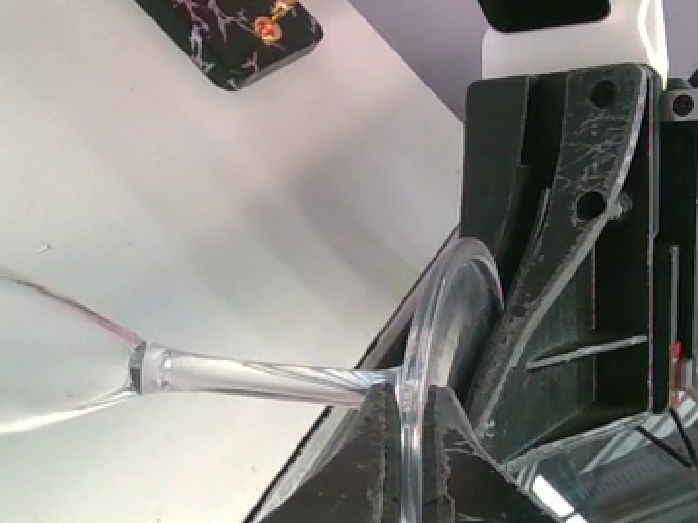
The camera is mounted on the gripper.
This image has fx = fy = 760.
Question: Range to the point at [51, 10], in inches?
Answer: 20.6 inches

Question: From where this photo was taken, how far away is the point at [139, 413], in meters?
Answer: 0.404 meters

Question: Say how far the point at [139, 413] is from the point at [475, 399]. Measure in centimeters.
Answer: 27.8 centimeters

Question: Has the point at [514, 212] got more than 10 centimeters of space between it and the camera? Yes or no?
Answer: Yes

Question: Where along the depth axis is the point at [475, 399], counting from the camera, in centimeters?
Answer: 16.7 centimeters

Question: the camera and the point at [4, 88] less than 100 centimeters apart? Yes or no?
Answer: Yes

